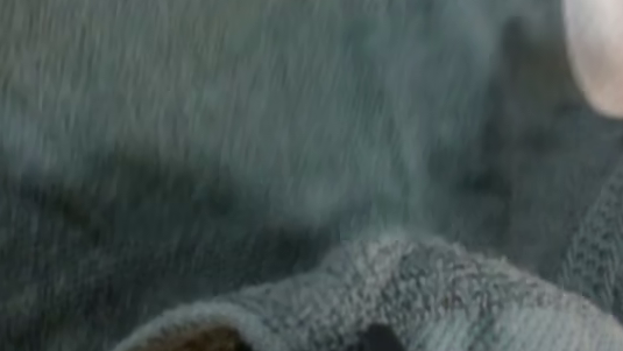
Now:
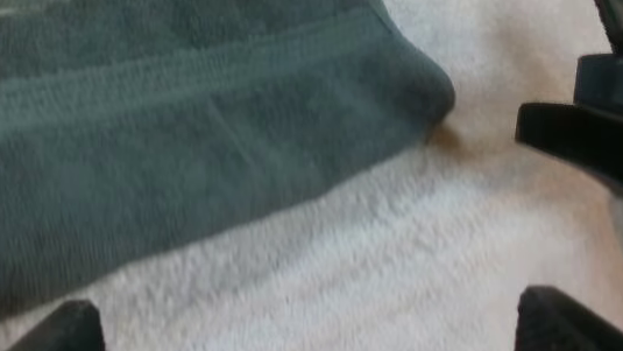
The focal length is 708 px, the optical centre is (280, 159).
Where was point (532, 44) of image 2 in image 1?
out of view
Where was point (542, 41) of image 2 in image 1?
out of view
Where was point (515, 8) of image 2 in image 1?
out of view
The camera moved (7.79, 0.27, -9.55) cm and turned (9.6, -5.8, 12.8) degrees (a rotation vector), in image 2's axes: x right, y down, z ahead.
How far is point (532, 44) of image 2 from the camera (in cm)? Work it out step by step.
In image 1: out of view, so can't triangulate
Depth by eye: about 53.9 cm
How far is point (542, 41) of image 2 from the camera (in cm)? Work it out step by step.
In image 1: out of view, so can't triangulate
Depth by eye: about 54.9 cm
